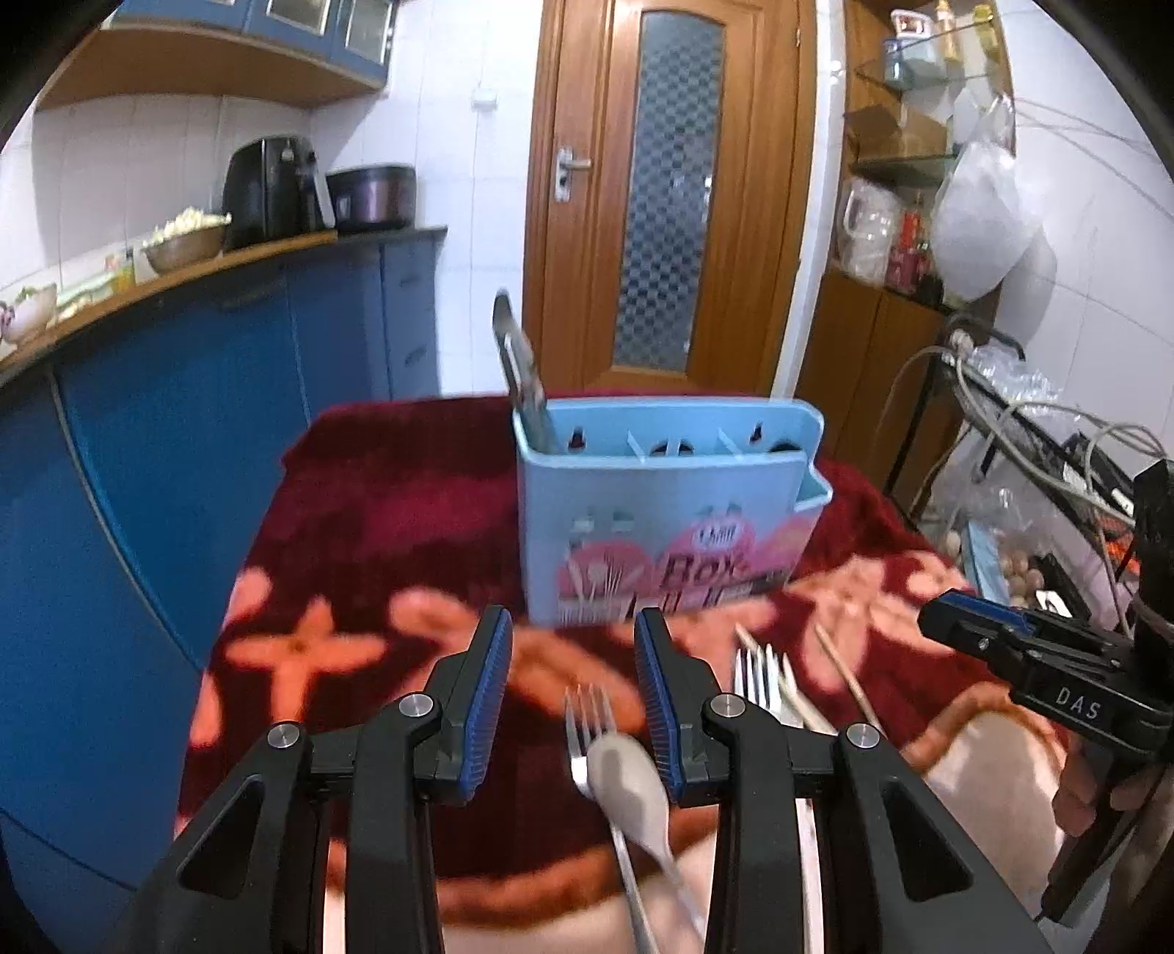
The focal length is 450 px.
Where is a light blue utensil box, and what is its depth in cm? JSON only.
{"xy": [674, 505], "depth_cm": 21.4}
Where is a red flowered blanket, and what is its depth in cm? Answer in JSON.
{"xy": [385, 544], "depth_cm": 29.5}
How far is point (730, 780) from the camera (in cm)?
6.1
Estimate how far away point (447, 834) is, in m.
0.148
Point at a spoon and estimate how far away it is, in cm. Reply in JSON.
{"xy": [621, 773], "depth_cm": 16.8}
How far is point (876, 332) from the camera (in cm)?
84.5
